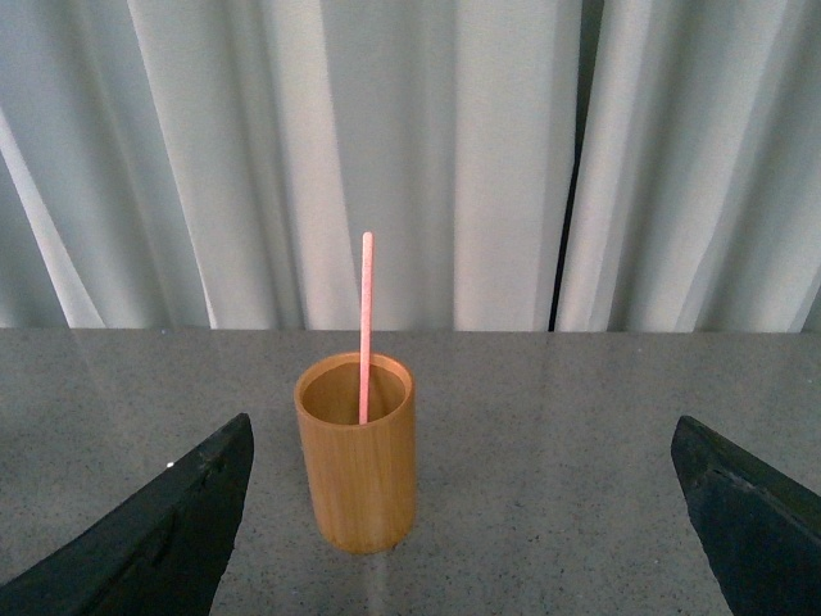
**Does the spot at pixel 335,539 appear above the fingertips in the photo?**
No.

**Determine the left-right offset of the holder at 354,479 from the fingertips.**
Left: 0.046 metres.

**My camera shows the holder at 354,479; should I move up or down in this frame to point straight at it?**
Down.

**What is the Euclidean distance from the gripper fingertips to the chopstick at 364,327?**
0.273 metres.

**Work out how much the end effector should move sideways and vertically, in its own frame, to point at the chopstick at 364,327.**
Left: 0.042 metres, down: 0.124 metres.

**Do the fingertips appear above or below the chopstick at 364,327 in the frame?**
Below.

